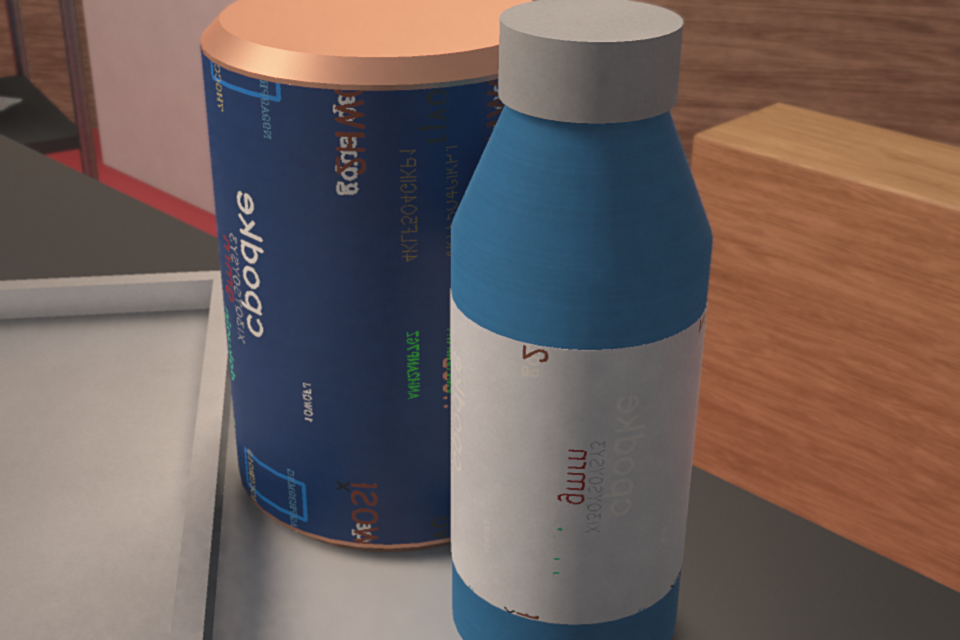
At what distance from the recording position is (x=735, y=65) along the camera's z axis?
9.093 feet

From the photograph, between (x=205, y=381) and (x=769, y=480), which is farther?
(x=769, y=480)

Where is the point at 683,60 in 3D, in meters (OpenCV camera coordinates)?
(0.438, -0.558, 2.793)

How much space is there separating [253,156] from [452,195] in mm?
39

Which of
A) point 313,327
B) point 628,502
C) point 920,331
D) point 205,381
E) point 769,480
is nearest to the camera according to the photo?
point 628,502

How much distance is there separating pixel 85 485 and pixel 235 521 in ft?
0.12

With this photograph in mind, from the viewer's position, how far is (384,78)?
0.765ft

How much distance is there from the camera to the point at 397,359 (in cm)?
25.8

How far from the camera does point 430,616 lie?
0.27 m

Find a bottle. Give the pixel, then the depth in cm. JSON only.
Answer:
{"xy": [577, 333], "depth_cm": 21.3}

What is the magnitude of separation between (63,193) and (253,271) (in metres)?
0.24

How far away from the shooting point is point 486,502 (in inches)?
9.30

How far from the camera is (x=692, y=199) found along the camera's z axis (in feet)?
0.72

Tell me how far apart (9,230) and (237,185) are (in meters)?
0.22

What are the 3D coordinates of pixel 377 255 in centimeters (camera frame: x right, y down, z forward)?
(-2.0, -1.2, 24.7)

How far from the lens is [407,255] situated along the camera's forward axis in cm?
24.8

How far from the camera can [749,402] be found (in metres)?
1.73

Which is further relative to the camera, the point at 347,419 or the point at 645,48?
the point at 347,419
